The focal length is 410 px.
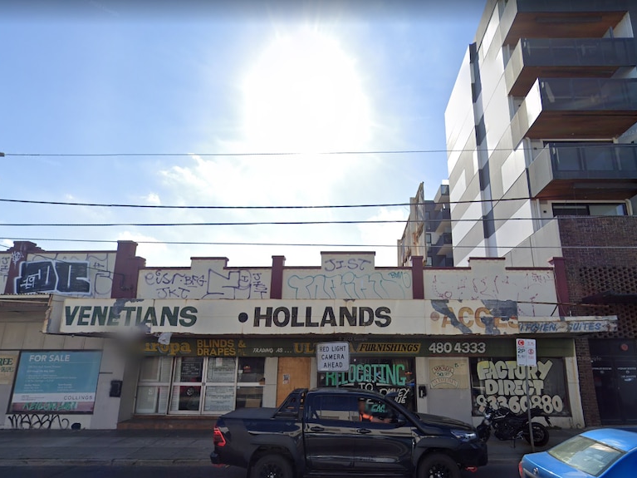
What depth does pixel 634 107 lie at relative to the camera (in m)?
16.6

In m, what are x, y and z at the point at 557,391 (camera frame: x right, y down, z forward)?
(7.62, 4.84, 13.08)

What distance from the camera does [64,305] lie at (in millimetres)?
12069

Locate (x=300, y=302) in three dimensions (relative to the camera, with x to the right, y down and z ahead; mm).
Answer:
(-520, 1810, 11841)

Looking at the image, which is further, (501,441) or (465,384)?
(465,384)

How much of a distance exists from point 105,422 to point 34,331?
4.03 metres

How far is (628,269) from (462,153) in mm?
16423

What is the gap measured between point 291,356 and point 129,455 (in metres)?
5.28

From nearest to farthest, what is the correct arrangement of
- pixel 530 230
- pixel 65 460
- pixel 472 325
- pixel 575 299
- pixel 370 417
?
pixel 370 417
pixel 65 460
pixel 472 325
pixel 575 299
pixel 530 230

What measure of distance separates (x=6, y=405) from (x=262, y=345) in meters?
8.54

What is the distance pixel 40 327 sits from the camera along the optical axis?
14.1m

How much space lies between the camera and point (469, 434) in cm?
739

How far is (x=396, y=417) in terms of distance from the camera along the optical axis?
7.48 meters

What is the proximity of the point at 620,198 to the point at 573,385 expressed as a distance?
9554 millimetres

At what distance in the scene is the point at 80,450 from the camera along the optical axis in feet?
34.2

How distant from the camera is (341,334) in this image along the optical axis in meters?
12.1

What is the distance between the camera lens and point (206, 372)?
14067mm

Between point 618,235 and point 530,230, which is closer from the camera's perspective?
point 618,235

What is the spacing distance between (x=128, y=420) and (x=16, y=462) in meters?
4.12

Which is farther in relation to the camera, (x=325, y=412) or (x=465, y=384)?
(x=465, y=384)

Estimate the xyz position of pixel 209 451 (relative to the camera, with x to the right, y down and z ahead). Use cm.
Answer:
(-268, 524, 1021)

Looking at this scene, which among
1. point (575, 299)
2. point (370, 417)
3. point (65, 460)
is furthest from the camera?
point (575, 299)

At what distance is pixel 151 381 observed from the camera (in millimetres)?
14194
